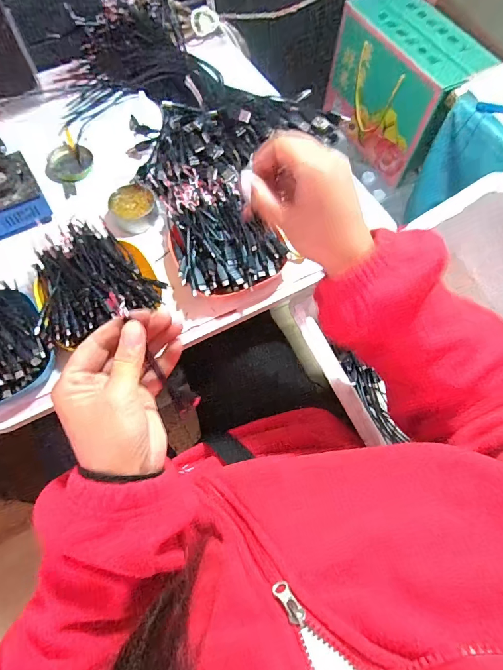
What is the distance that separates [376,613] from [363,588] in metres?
0.01

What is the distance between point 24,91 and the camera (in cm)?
62.2

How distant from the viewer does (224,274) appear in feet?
1.44

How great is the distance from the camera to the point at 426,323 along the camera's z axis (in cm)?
31.6

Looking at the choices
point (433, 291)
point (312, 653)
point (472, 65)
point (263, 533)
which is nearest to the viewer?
point (312, 653)

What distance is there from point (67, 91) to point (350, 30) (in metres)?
0.62

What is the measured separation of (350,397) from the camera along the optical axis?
518 millimetres

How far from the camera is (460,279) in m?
0.70

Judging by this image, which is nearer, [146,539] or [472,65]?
[146,539]

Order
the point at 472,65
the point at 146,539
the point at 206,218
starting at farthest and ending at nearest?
1. the point at 472,65
2. the point at 206,218
3. the point at 146,539

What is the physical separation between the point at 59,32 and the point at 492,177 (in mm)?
689

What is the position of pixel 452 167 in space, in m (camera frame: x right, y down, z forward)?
(0.345, -0.284, 0.673)

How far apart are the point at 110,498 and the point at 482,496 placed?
239 mm

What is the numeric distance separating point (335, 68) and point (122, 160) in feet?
2.16

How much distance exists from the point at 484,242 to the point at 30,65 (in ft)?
2.51

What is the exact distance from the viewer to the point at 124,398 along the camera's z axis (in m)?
0.25

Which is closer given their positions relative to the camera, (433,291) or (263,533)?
(263,533)

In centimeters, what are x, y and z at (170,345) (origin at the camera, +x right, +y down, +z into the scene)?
(-6.6, 1.0, 30.3)

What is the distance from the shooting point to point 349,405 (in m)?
0.52

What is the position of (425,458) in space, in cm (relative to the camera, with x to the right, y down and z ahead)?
(13.3, 9.6, 28.0)

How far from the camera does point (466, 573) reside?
0.661 ft

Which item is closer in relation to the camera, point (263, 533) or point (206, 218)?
point (263, 533)

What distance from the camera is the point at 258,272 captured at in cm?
45.3
